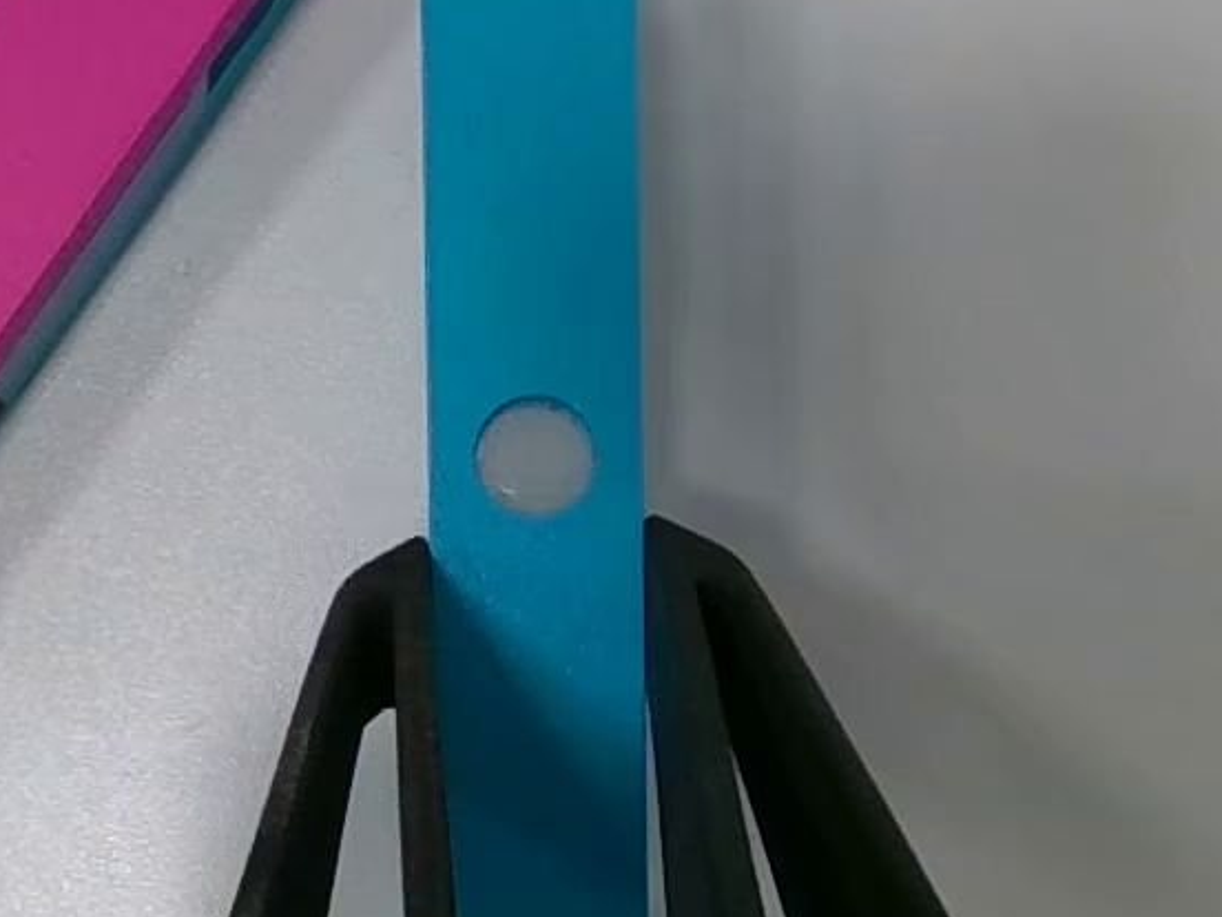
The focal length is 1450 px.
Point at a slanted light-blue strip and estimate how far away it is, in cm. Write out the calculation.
Pixel: (532, 271)
Edges: (428, 495), (645, 492)
Span in pixels = √((645 − 428)² + (495 − 492)²) = 217 px
Real span ≈ 1.8 cm
Distance from the camera = focal length × real span / span in pixels = 1450 × 1.8 / 217 = 12.0 cm
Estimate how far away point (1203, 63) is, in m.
0.14
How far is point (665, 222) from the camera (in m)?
0.14
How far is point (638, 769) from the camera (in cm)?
12.2
